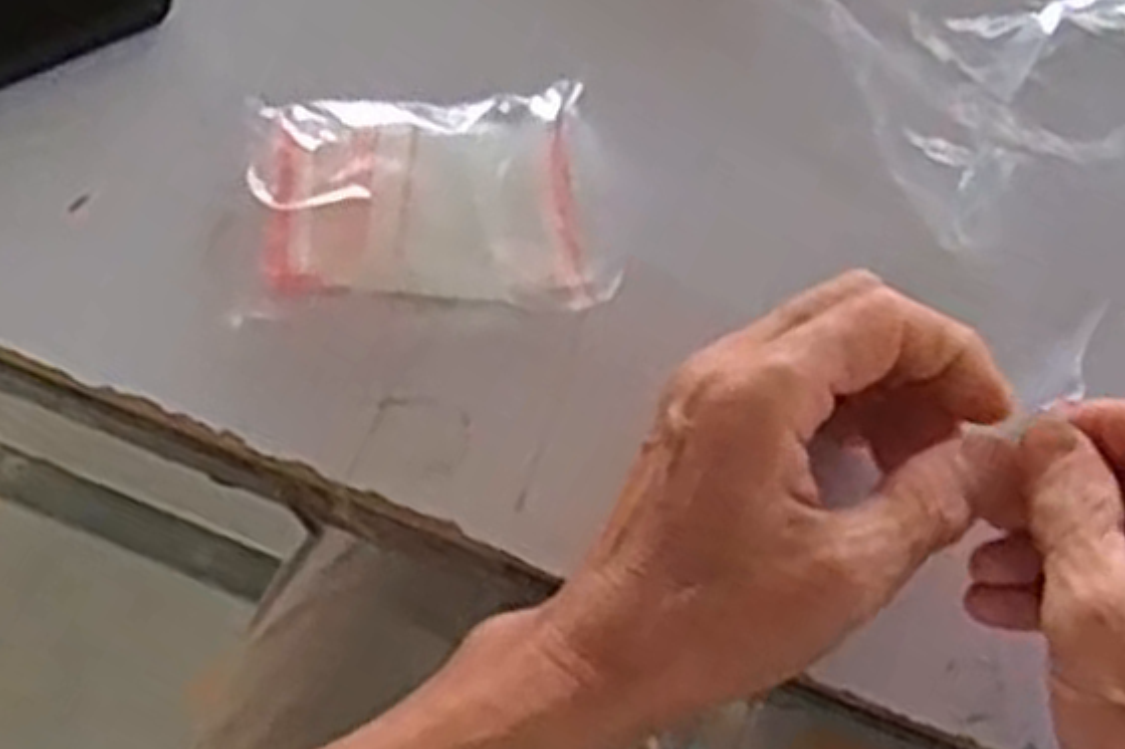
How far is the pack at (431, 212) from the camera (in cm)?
46.2
